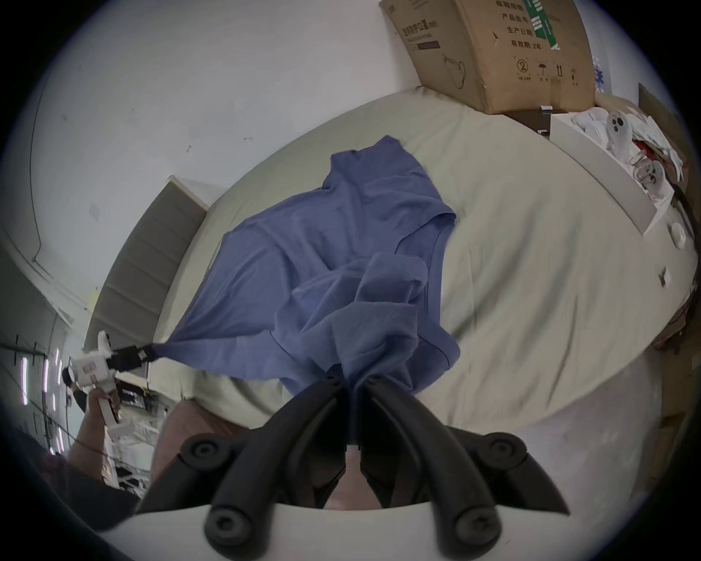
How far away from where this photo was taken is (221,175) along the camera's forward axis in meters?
1.03

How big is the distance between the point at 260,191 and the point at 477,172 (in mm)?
701

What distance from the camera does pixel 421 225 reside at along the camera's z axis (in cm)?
26.3

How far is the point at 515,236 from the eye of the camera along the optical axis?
203 millimetres

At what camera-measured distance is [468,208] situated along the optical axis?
0.834ft

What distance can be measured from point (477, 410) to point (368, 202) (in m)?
0.33

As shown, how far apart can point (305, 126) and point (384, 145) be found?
2.405 ft

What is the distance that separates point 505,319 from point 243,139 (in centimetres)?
130.7

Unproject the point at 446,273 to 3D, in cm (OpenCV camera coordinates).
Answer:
(11.4, -0.9, 22.9)

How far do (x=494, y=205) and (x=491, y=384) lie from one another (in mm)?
234

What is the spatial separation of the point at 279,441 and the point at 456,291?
0.22 meters

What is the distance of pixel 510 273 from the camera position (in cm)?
19.0

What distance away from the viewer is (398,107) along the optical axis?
0.57 m

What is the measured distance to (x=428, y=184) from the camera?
0.30 metres

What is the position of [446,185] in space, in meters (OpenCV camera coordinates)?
(0.157, -0.155, 0.292)

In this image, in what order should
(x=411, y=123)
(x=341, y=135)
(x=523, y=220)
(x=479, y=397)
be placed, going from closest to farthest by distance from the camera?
(x=479, y=397) < (x=523, y=220) < (x=411, y=123) < (x=341, y=135)

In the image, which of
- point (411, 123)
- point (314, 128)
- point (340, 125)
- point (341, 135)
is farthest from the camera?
point (314, 128)

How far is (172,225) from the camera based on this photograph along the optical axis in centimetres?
90.0

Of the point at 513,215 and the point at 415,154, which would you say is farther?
the point at 415,154

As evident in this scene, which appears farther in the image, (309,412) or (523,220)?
(523,220)

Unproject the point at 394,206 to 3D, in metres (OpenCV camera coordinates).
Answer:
(0.067, -0.114, 0.301)

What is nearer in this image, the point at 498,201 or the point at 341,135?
the point at 498,201

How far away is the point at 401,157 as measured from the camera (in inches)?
14.42
